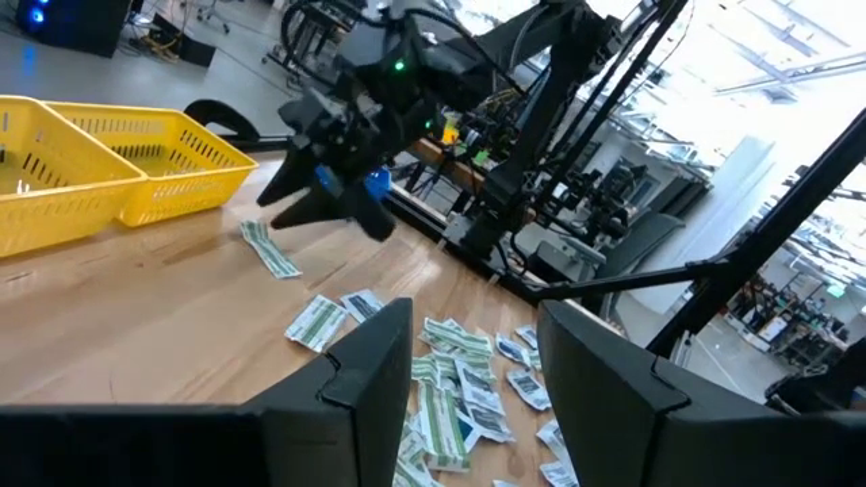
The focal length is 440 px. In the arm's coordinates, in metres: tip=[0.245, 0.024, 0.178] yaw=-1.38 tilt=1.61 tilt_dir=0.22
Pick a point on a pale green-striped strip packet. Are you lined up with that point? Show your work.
Pale green-striped strip packet: pixel (253, 230)
Going straight down, the gripper lands: below the picture
Offset right in the picture: about -0.137 m
Offset up in the picture: about 0.348 m
Picture right, in the arm's axes = (cos(yaw), sin(yaw)) = (cos(-1.38), sin(-1.38)) = (0.190, -0.982)
Picture up, in the arm's axes = (-sin(yaw), cos(yaw)) = (0.982, 0.190)
Move = offset right * picture right + offset up * picture up = -0.137 * (0.190, -0.982) + 0.348 * (0.982, 0.190) = (0.316, 0.201) m
New position = tip + move = (0.245, 0.024) + (0.316, 0.201) = (0.561, 0.225) m
Distance to move = sqrt(0.316^2 + 0.201^2) = 0.375 m
Lined up (within 0.02 m)? 0.375 >= 0.02, so no
